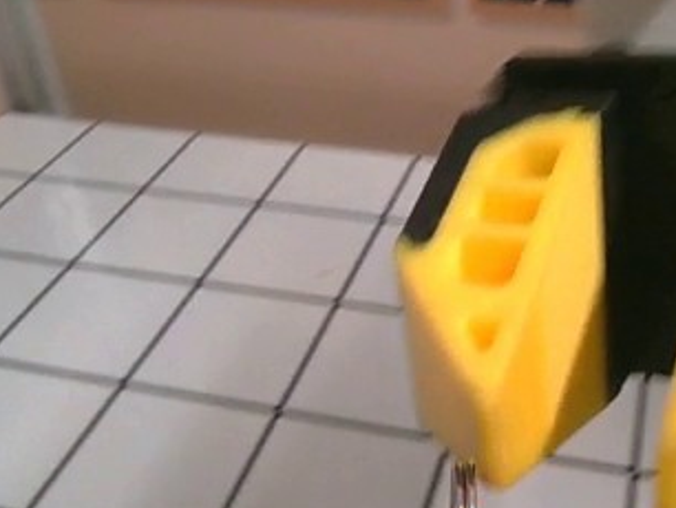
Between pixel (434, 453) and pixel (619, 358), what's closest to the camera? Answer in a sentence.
I'd say pixel (619, 358).
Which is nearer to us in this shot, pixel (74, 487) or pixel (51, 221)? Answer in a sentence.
The nearer one is pixel (74, 487).
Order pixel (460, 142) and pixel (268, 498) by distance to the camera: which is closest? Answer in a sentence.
Pixel (460, 142) is the nearer one.
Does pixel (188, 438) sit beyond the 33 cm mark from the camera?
Yes
